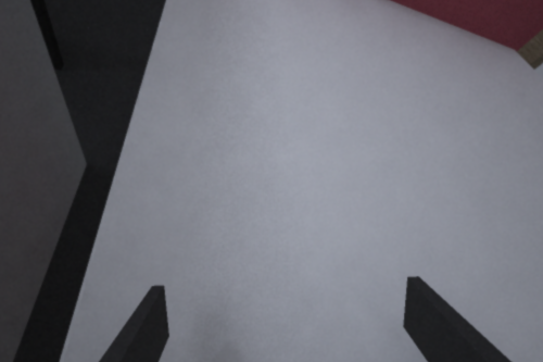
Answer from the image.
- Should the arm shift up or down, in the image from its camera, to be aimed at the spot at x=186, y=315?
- Down
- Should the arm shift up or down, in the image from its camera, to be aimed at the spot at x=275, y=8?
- Up
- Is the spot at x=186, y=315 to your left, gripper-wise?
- Yes
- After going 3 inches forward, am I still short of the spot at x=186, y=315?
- No
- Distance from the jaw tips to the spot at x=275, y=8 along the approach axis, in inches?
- 12.8 inches
